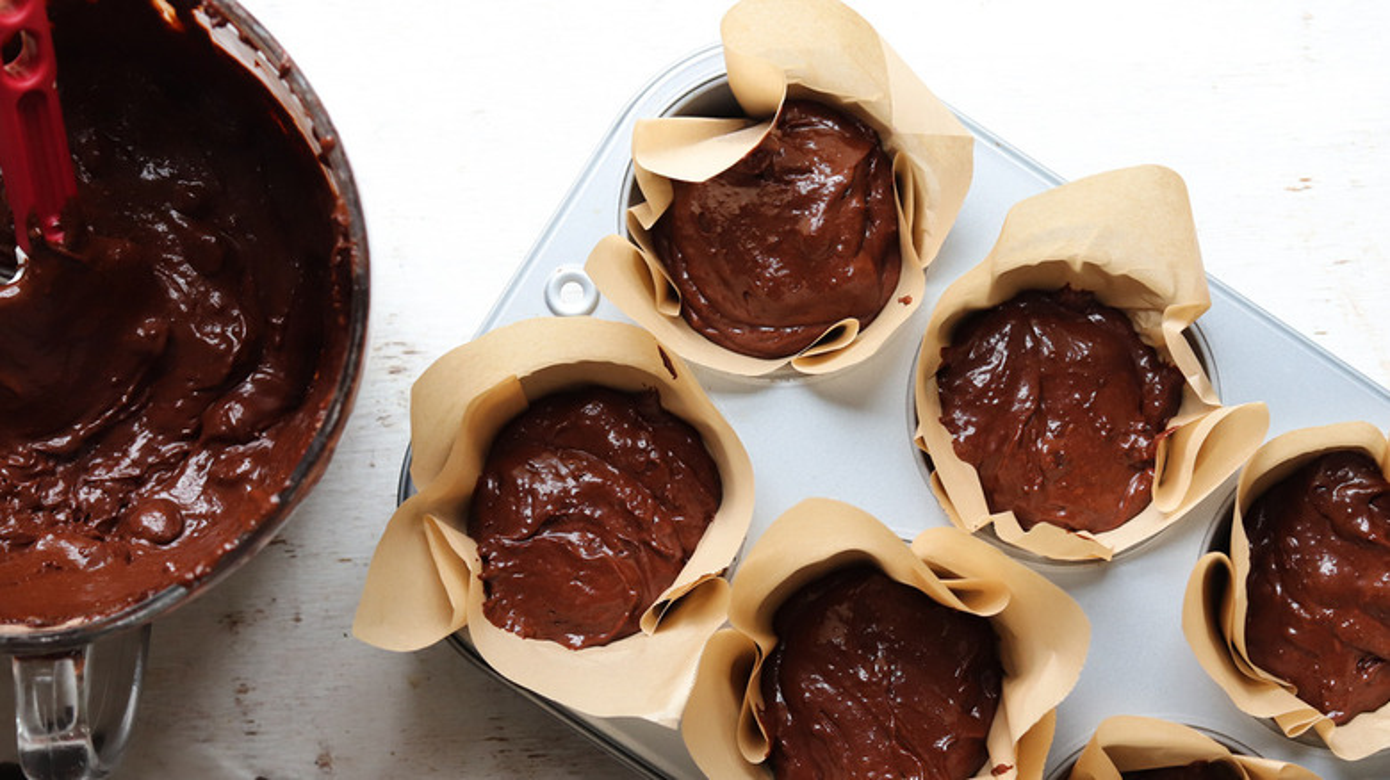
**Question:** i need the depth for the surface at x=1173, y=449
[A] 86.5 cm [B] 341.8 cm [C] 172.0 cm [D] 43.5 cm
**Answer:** [D]

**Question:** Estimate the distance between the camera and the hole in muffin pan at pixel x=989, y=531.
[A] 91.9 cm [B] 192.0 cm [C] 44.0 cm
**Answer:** [C]

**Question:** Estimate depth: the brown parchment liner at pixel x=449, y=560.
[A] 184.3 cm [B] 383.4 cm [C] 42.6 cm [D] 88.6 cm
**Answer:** [C]

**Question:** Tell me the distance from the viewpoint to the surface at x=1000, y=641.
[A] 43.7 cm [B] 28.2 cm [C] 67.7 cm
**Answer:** [A]

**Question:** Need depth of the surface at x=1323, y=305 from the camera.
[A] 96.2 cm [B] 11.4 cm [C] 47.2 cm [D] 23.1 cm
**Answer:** [C]

